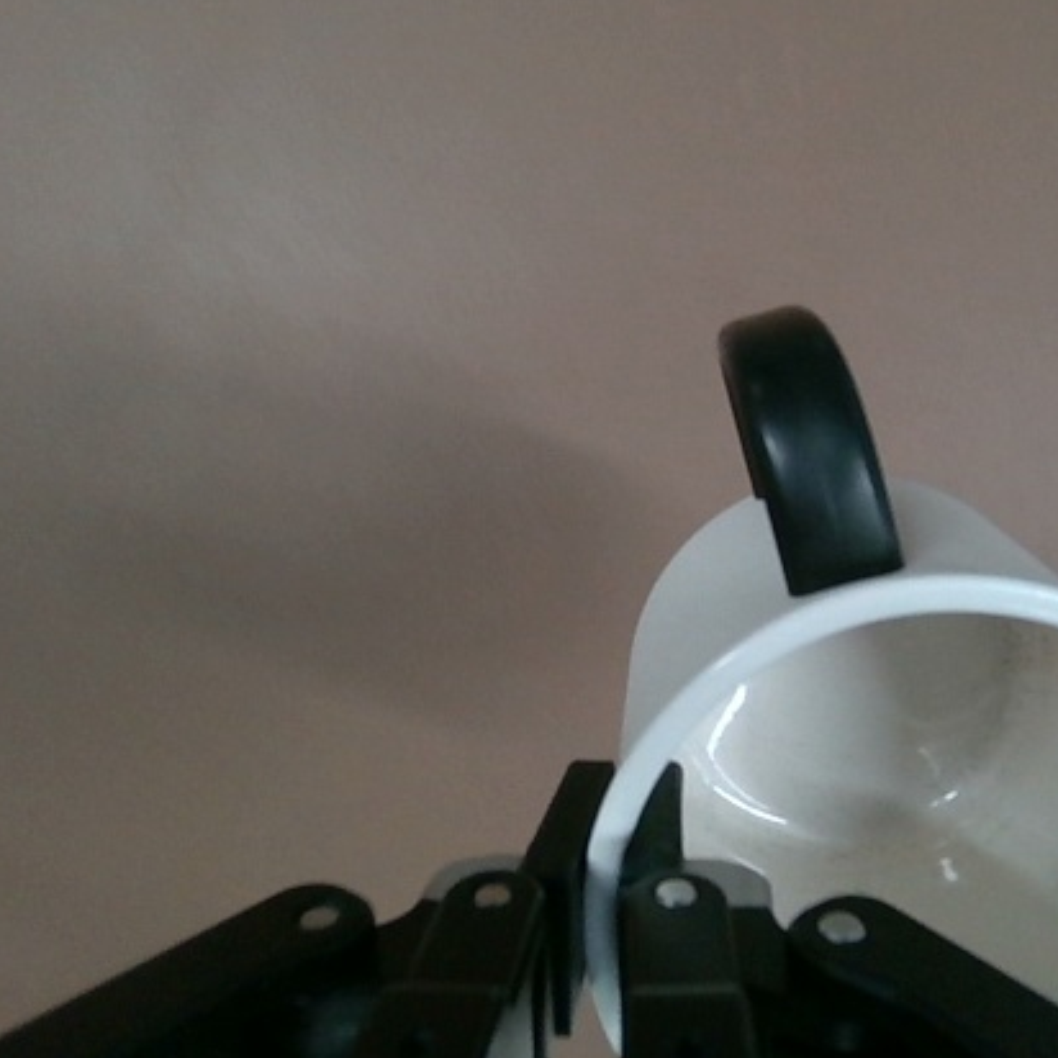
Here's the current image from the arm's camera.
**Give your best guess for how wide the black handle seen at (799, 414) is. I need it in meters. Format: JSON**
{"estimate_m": 0.016}

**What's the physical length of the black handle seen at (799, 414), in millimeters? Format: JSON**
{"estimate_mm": 38}

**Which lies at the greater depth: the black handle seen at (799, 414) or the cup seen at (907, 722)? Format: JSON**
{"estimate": "cup"}

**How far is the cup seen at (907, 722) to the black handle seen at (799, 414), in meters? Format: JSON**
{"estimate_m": 0.097}

